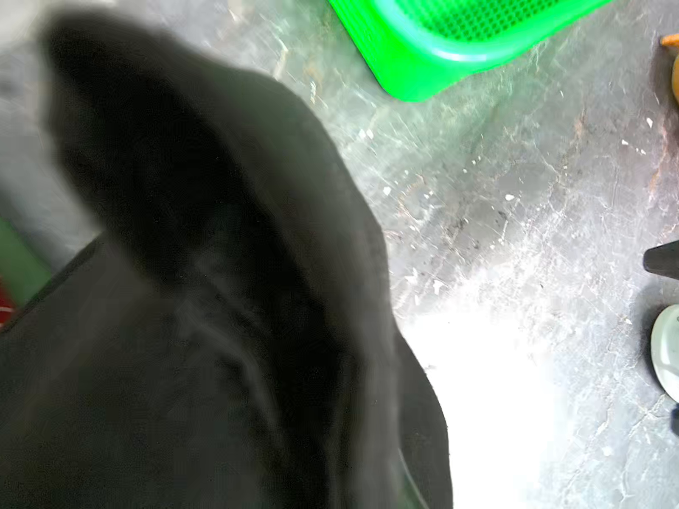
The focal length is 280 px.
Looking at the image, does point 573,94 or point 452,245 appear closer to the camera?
point 452,245

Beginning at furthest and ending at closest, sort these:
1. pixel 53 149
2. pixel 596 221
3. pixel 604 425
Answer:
1. pixel 596 221
2. pixel 604 425
3. pixel 53 149

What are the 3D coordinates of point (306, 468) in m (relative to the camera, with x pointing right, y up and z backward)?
(-0.015, -0.095, -0.140)

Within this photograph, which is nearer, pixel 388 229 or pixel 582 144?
pixel 388 229

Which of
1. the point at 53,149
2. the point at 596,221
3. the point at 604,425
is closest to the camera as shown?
the point at 53,149

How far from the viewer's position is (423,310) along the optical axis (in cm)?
24.1

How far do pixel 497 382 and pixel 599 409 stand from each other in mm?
102

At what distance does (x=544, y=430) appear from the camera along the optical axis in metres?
0.241

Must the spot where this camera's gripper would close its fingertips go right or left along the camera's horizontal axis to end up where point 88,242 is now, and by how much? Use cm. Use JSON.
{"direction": "left", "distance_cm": 18.7}

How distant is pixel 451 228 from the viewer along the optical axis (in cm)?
25.3

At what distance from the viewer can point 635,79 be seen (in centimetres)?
30.3

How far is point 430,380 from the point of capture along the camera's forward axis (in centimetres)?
23.4

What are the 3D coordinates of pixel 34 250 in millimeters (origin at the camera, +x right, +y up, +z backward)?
(-217, 3, -211)

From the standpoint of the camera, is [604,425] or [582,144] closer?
[604,425]

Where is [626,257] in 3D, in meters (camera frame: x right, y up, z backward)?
(0.286, -0.003, -0.273)

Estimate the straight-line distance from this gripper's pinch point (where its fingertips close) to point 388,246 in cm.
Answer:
16.0

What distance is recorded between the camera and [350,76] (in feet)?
0.845

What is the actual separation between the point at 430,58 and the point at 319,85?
0.107 metres

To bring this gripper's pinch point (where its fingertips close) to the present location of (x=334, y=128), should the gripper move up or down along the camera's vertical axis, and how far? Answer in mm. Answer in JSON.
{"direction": "up", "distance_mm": 152}

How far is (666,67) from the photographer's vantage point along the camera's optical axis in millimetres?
311

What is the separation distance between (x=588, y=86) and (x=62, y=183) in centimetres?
50.0

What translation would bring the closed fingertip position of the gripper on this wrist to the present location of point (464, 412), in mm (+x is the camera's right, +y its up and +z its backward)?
(99, -74, -137)

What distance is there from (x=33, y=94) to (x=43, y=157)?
49 millimetres

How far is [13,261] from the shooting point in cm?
20.2

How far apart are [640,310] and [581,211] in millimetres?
105

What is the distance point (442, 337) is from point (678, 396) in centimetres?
22.9

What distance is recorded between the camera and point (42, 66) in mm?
225
